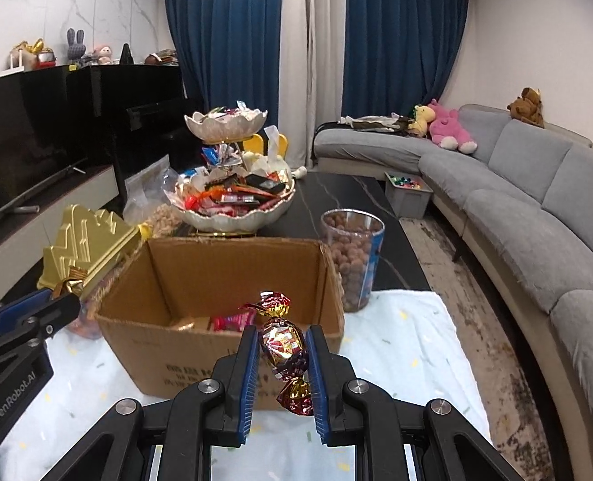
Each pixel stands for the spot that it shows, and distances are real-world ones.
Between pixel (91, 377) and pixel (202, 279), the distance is 23.1 centimetres.
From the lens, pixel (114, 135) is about 136.3 centimetres away.
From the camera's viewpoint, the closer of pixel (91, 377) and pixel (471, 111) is pixel (91, 377).
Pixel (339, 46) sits 209.5 centimetres from the camera.
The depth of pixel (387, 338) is 38.4 centimetres.
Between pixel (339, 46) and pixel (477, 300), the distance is 235.3 centimetres.
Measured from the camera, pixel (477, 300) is 102.3 centimetres away.
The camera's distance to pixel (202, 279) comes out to 35.3 centimetres.
